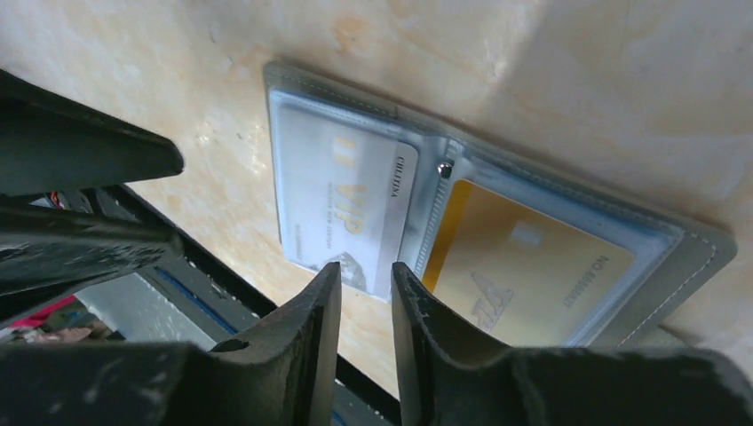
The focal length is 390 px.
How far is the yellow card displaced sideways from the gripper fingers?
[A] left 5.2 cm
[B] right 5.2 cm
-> B
